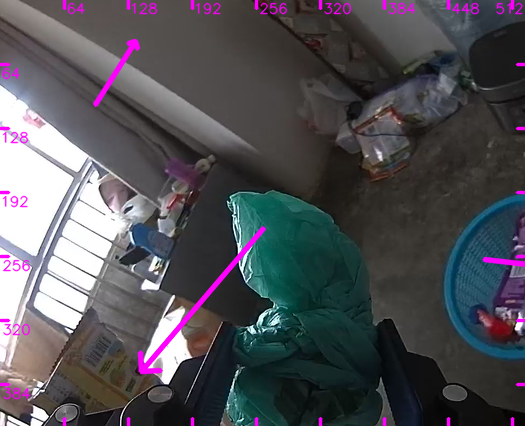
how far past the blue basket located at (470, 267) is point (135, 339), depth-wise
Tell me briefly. Point (135, 339) is 194.2 cm farther back.
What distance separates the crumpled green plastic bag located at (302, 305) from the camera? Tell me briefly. Approximately 11.1 cm.
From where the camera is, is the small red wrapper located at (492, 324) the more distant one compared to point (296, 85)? no
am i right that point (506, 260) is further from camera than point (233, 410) yes
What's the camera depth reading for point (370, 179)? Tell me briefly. That's 112.9 cm.
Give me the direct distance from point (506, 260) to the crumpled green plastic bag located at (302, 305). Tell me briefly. Roughly 52.0 cm in a straight line.
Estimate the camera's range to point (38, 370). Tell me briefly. It's roughly 190.7 cm from the lens.
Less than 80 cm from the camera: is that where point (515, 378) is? yes
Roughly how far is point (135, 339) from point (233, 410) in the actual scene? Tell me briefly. 266.9 cm
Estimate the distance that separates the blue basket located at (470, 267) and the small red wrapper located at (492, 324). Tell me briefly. About 12.3 cm, straight-line.
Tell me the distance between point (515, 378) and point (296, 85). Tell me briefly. My estimate is 136.5 cm.
